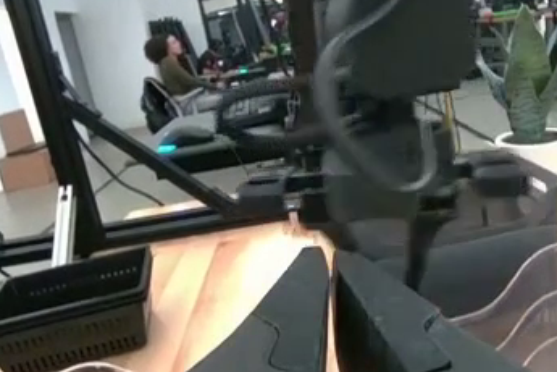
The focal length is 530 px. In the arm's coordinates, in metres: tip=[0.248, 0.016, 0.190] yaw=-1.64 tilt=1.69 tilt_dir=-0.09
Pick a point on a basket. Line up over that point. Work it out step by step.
Basket: pixel (63, 317)
Where the gripper would land: below the image
Error right in the image ≈ -0.241 m
Error up in the image ≈ 0.330 m
Image right, in the arm's axes = (cos(yaw), sin(yaw)) = (cos(-1.64), sin(-1.64)) = (-0.069, -0.998)
Image up, in the arm's axes = (-sin(yaw), cos(yaw)) = (0.998, -0.069)
Move = error right * image right + error up * image up = -0.241 * (-0.069, -0.998) + 0.330 * (0.998, -0.069) = (0.346, 0.218) m
New position = tip + move = (0.248, 0.016) + (0.346, 0.218) = (0.594, 0.234) m
Distance to move = sqrt(0.346^2 + 0.218^2) = 0.409 m
Already lined up (within 0.02 m)? 0.409 >= 0.02, so no
